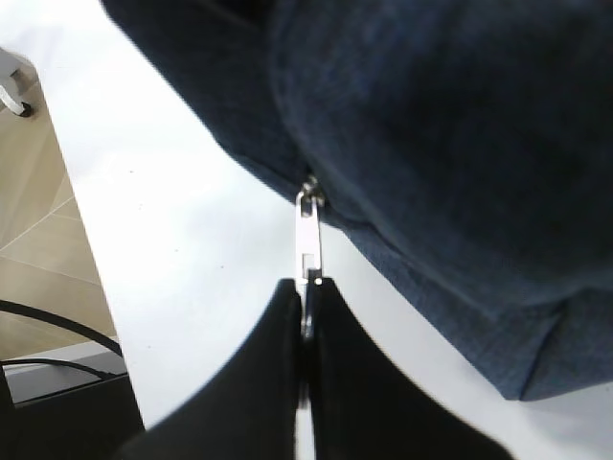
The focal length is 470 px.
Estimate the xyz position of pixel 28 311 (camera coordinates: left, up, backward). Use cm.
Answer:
(15.6, -5.5, -26.4)

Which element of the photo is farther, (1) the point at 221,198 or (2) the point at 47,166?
(2) the point at 47,166

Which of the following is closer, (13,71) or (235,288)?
(235,288)

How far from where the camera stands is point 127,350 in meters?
0.22

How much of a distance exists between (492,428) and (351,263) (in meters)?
0.08

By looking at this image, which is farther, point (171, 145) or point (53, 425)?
point (53, 425)

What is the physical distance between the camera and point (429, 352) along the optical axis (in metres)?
0.17

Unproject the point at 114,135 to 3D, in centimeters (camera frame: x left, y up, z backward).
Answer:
(11.0, 4.4, -26.8)

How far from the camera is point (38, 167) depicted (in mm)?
1377

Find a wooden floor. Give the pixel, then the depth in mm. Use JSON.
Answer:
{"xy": [38, 220], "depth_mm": 1310}

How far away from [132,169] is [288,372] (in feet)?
0.67

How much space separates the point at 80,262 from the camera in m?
1.21

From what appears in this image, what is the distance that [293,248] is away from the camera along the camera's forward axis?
206 millimetres

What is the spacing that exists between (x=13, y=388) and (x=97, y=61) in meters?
0.42

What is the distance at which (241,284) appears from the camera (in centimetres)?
20.9

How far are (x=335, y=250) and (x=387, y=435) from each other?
0.454 ft

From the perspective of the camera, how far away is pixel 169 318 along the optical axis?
217 millimetres

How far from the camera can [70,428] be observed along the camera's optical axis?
0.45m
